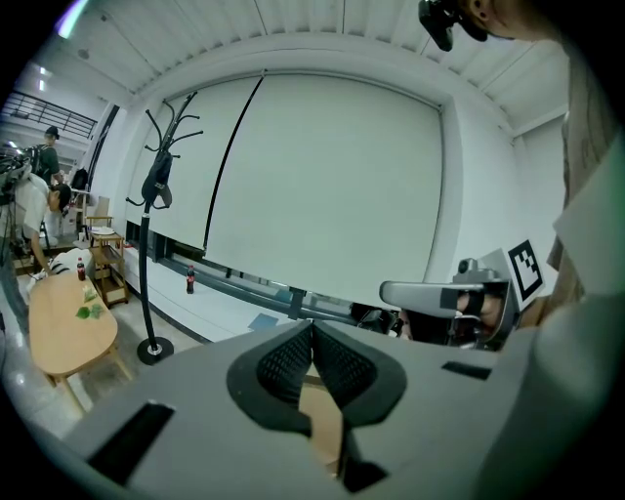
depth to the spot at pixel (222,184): 1016 mm.
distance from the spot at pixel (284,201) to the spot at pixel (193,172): 940 mm.
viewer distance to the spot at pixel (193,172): 1025 mm.
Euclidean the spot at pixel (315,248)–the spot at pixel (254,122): 1168 mm.
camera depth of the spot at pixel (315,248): 996 mm.
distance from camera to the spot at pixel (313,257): 1001 mm.
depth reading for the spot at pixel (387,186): 927 mm.
